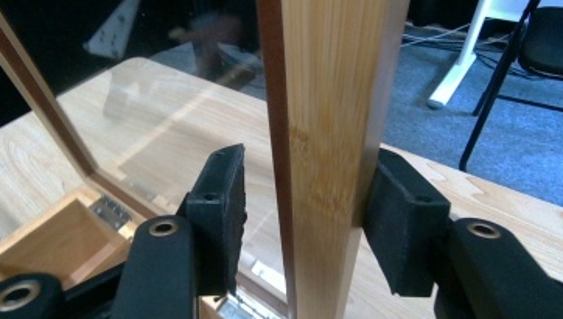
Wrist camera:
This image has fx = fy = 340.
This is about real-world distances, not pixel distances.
Find the distance between the spot at pixel (459, 80) and the spot at pixel (500, 129).
Approximately 0.30 m
Depth reading at the spot at pixel (500, 139)?
Approximately 1.25 m
Which lies at the greater depth: the spot at pixel (453, 147) or the spot at pixel (459, 80)?
The spot at pixel (459, 80)
How much distance separates the camera from the spot at pixel (500, 129)?
Approximately 1.29 m
Checking: how far is the spot at pixel (450, 109) from my camera right now?
Approximately 1.39 m
Is it the spot at pixel (372, 304) or the spot at pixel (467, 63) that's farther from the camera?
The spot at pixel (467, 63)
